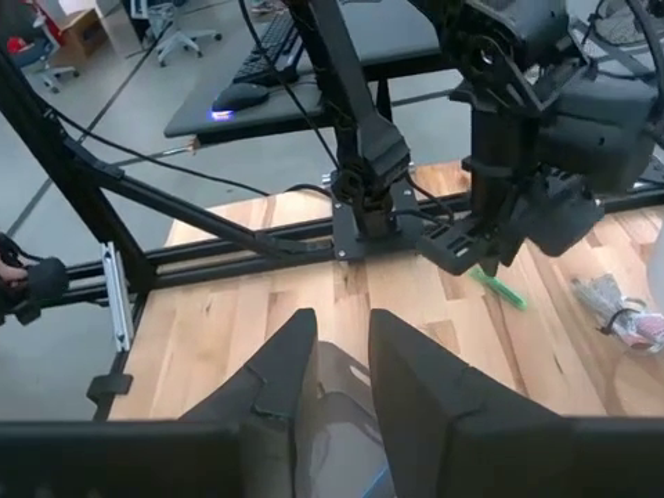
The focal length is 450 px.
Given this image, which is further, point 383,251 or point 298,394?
point 383,251

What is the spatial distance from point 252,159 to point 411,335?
2.555m

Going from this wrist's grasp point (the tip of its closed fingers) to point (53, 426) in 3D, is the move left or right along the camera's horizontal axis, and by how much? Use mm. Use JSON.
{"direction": "left", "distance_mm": 24}

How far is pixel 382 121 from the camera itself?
530mm

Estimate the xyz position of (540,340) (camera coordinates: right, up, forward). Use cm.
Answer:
(22.5, -10.0, 49.9)

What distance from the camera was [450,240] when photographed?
43.1 centimetres

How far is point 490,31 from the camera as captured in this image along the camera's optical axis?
13.18 inches

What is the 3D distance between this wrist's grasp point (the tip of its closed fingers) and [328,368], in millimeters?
378

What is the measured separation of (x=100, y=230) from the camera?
0.592 meters

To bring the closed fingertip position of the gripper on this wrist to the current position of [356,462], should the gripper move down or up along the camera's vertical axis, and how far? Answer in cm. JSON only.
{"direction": "down", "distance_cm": 19.0}

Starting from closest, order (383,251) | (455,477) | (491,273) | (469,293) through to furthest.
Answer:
1. (455,477)
2. (491,273)
3. (469,293)
4. (383,251)

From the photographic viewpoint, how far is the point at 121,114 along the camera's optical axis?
3.580 metres

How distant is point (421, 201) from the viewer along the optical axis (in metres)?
0.671

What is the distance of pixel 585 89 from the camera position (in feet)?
1.123

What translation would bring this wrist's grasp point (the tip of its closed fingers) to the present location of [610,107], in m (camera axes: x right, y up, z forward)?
(0.196, 0.121, 0.224)

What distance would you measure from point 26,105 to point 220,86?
0.589 meters

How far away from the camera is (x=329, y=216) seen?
697 mm

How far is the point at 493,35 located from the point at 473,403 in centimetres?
33.9

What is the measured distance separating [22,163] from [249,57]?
304.9cm

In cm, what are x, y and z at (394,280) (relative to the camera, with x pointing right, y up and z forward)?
(8.2, -4.1, 59.9)

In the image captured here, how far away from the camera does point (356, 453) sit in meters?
0.444

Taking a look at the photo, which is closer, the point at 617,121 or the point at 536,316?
the point at 617,121

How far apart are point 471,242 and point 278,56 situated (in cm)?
76.3

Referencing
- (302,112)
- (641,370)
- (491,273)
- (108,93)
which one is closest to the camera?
(641,370)

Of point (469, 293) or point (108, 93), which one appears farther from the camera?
point (108, 93)

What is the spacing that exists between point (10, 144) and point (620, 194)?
14.582 ft

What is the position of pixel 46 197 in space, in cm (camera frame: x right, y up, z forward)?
(-185.1, 33.6, 276.1)
